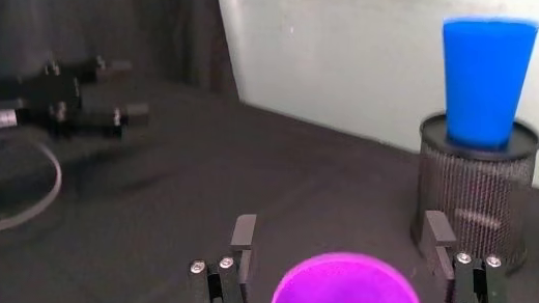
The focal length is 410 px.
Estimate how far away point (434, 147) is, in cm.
29.0
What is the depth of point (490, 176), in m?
0.270
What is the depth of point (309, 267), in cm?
20.2
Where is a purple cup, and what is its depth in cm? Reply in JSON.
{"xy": [330, 281], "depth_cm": 20.9}
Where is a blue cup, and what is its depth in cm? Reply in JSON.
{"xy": [487, 50], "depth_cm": 26.2}
